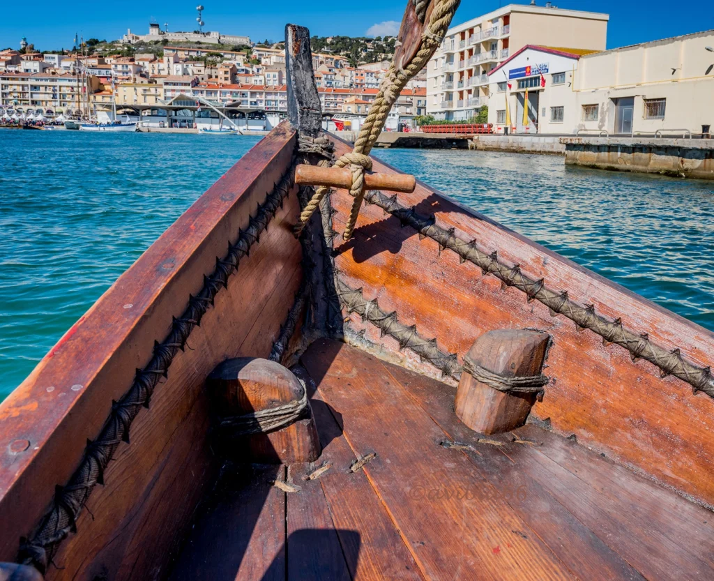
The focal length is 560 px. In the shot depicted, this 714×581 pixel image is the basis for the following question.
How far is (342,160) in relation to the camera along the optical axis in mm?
2055

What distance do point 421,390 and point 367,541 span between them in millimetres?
848

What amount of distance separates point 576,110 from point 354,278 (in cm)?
3416

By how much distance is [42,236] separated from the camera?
757cm

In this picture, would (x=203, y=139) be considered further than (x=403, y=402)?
Yes

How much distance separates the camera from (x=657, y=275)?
257 inches

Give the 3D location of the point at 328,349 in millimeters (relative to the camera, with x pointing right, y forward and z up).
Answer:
(-121, 2391, -251)

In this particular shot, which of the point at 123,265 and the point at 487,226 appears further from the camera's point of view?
the point at 123,265

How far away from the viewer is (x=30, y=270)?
573 cm

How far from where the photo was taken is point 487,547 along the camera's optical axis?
54.3 inches

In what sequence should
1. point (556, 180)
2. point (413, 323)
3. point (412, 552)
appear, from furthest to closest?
1. point (556, 180)
2. point (413, 323)
3. point (412, 552)

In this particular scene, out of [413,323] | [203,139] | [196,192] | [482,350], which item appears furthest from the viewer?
[203,139]

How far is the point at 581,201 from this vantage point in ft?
45.6

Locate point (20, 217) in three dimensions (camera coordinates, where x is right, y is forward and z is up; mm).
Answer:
(-5391, 8945, 1162)

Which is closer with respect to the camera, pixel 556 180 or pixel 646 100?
pixel 556 180

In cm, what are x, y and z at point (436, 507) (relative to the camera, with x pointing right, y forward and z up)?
(21, 151, -59)

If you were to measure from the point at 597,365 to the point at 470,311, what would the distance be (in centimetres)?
50

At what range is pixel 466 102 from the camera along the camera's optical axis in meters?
50.4

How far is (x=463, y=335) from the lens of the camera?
219 cm

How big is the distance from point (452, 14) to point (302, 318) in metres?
1.31

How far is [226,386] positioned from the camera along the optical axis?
4.87 ft

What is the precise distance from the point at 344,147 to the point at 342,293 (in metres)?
0.72

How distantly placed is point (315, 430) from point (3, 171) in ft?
63.4
